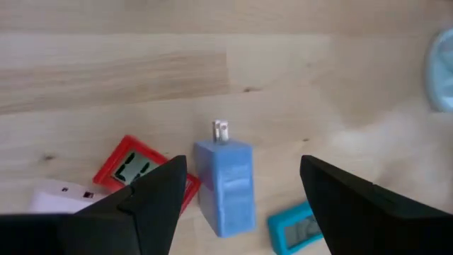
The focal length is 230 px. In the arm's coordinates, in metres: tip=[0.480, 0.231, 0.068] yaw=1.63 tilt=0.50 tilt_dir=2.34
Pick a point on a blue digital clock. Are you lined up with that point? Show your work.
Blue digital clock: at (294, 231)
Going straight down, the gripper lands at: (224, 156)
Error right in the image: about 0.081 m
Error up in the image: about -0.076 m
Image right, in the arm's axes = (cos(yaw), sin(yaw)) = (cos(1.63), sin(1.63)) = (-0.059, 0.998)
Image up, in the arm's axes = (-sin(yaw), cos(yaw)) = (-0.998, -0.059)
Move = error right * image right + error up * image up = 0.081 * (-0.059, 0.998) + (-0.076) * (-0.998, -0.059) = (0.071, 0.085) m
Target = tip + move = (0.480, 0.231) + (0.071, 0.085) = (0.551, 0.316) m
Distance to move = sqrt(0.071^2 + 0.085^2) = 0.111 m
Lined up (within 0.02 m)? 0.111 >= 0.02, so no
